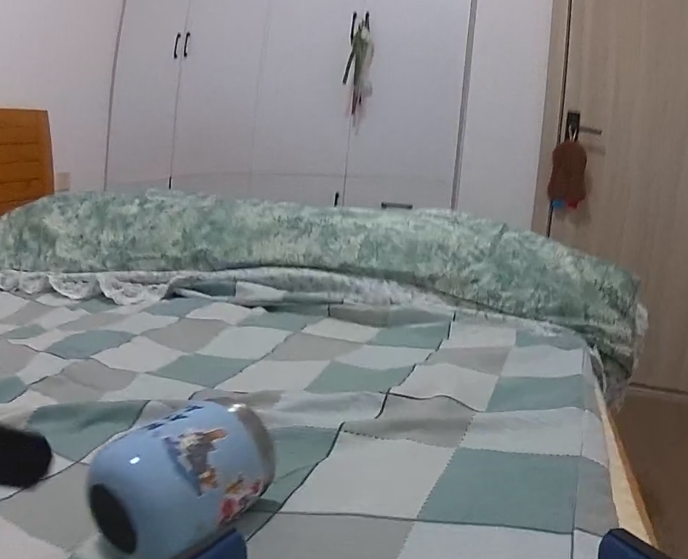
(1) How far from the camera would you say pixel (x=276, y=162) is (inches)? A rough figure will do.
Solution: Looks like 89 inches.
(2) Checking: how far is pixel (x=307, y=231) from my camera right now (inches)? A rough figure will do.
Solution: Around 39 inches.
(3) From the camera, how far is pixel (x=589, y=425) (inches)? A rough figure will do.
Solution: About 17 inches.
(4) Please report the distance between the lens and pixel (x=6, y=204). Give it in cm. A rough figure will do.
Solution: Maybe 189 centimetres.
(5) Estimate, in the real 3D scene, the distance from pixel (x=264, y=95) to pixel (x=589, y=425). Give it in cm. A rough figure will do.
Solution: I get 211 centimetres.
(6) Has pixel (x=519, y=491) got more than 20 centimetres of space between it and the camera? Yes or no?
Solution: yes
